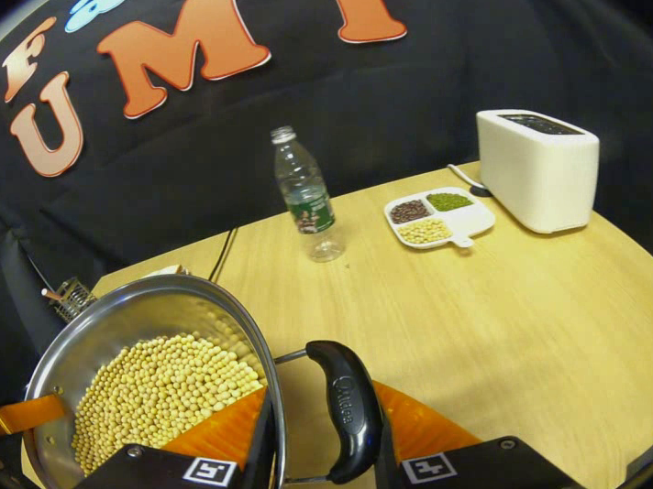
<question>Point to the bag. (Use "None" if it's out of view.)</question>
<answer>None</answer>
<question>dist the surface at (239, 255) to the surface at (127, 249)?</question>
<answer>47.3 centimetres</answer>
<question>Where along the depth axis is the surface at (446, 330), counting from the camera?</question>
<answer>28.5 centimetres</answer>
<question>Is there a white toaster in view? (Y/N)</question>
<answer>Y</answer>
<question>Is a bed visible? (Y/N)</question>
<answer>N</answer>
